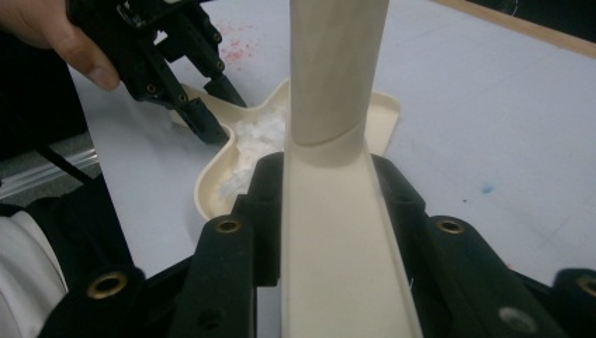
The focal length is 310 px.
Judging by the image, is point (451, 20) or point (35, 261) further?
point (451, 20)

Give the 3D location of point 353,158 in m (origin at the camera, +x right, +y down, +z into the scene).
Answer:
(0.018, -0.003, 0.096)

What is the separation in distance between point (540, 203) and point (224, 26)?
1.296 feet

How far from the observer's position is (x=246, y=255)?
0.202ft

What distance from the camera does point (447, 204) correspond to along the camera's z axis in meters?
0.212

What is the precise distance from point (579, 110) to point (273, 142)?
285 mm

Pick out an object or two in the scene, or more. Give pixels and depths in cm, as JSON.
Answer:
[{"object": "cream hand brush", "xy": [338, 233], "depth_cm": 7.6}, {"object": "dustpan", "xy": [380, 116], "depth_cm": 27.8}]

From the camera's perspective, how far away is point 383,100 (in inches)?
11.05

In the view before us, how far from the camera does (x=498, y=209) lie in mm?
210

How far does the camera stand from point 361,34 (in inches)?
2.89

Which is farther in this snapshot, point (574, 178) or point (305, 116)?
point (574, 178)

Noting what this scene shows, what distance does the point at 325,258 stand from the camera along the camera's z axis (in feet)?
0.233

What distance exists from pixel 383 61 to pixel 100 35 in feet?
0.898

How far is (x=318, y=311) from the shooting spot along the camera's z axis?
6.2 cm

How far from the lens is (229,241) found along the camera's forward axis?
0.066 meters

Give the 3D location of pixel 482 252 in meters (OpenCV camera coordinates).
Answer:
(0.038, 0.017, 0.062)

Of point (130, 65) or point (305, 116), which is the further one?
point (130, 65)

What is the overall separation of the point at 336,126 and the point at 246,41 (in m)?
0.330
